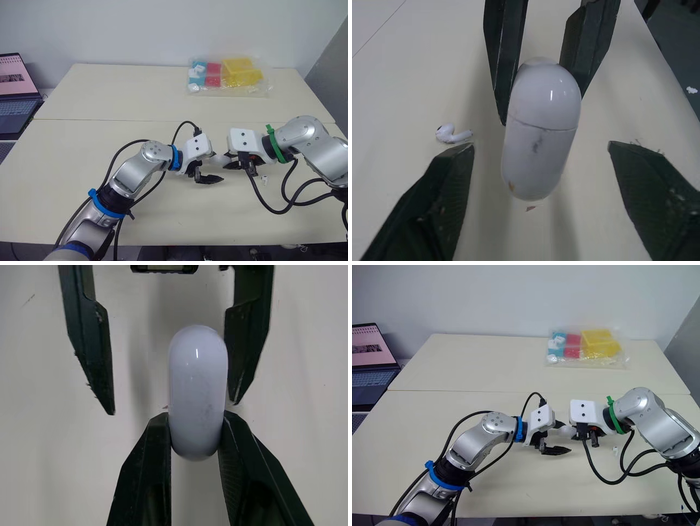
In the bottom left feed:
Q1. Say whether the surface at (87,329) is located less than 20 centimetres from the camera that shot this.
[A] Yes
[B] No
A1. A

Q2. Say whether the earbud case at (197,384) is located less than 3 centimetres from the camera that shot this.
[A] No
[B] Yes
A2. A

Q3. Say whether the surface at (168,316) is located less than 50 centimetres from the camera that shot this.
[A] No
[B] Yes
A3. B

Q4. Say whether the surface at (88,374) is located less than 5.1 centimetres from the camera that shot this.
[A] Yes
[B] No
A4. B

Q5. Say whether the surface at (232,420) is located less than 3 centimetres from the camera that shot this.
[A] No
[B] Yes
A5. A

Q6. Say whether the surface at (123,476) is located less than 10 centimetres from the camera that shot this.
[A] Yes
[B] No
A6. A

